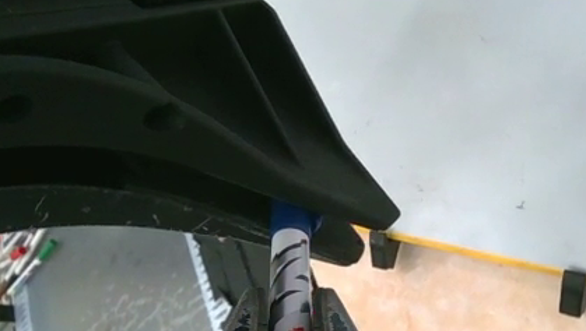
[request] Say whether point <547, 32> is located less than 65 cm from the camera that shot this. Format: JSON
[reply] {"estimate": true}
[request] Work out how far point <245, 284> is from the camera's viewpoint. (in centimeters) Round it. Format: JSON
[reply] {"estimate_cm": 58}
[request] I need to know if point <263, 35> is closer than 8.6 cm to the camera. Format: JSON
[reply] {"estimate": false}
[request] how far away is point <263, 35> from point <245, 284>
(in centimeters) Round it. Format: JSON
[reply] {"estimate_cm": 43}
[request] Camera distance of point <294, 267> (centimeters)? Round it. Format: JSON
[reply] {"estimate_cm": 15}
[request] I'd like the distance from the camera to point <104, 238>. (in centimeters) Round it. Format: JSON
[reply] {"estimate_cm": 77}
